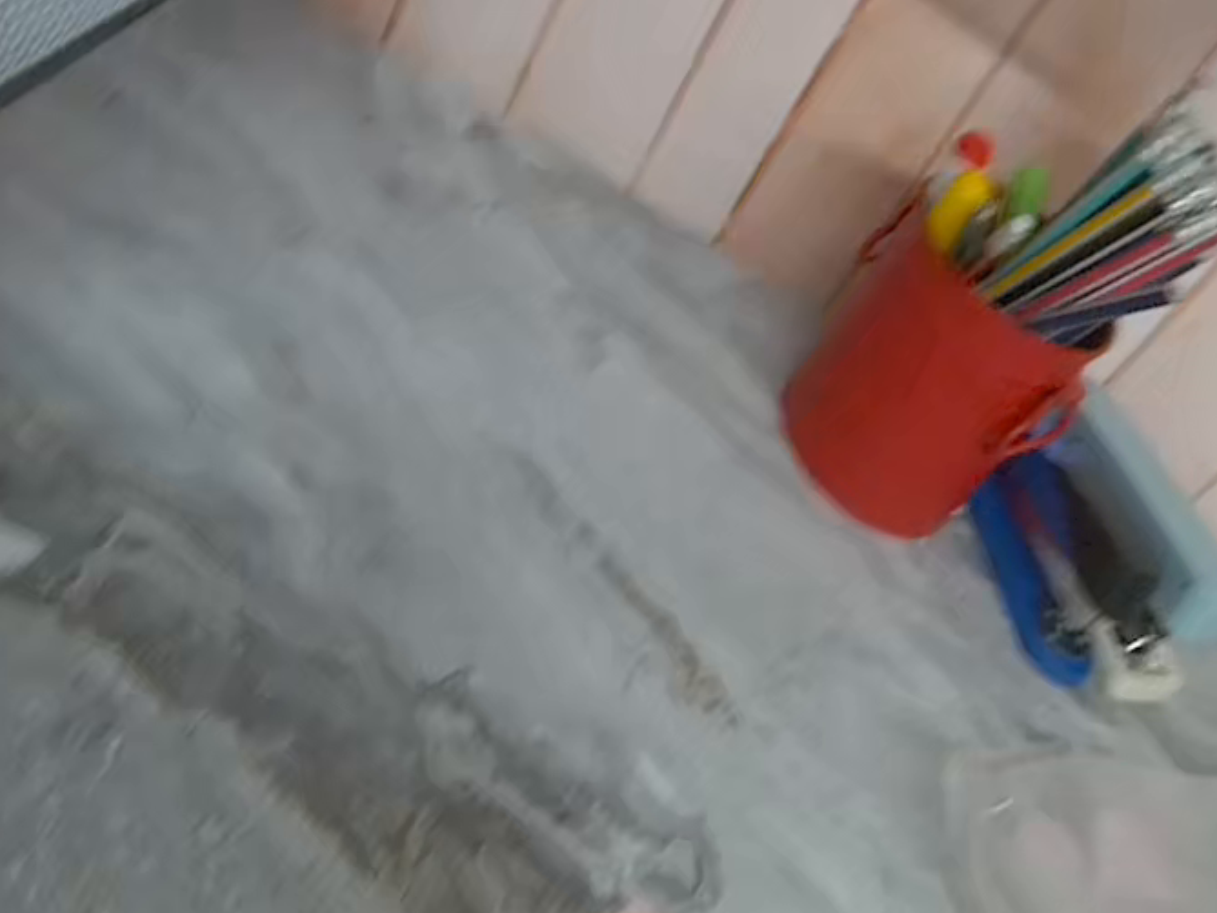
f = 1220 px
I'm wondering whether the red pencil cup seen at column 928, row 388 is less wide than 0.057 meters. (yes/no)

No

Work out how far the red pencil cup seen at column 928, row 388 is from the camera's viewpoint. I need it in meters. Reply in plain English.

Looks like 0.451 meters.

